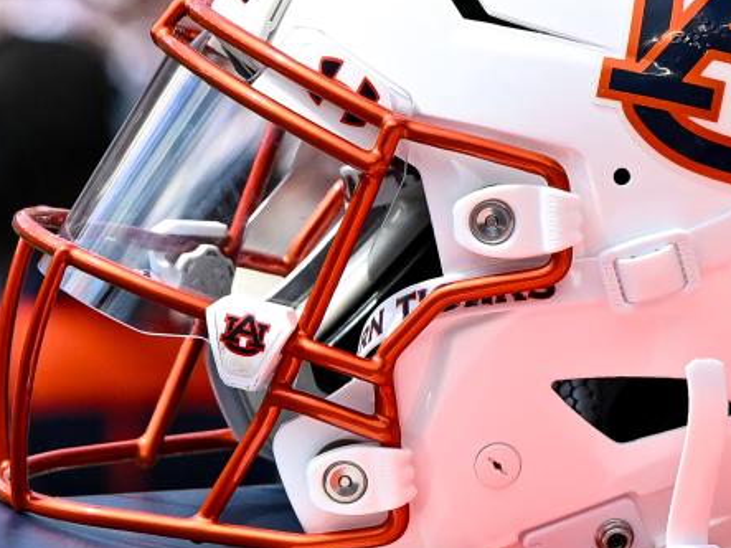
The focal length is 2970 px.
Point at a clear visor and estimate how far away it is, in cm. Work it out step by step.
Position in the image: (240, 207)
Edge pixels: (88, 184), (431, 240)
Apparent size = sqrt((431 - 88)^2 + (240 - 184)^2) = 348 px
Real size ≈ 11.2 cm
Distance from the camera = focal length * real size / apparent size = 2970 * 11.2 / 348 = 95.6 cm
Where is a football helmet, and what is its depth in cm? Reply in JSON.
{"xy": [580, 217], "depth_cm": 89.0}
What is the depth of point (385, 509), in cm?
90.1
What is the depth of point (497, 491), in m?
0.90
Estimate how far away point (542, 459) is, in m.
0.90
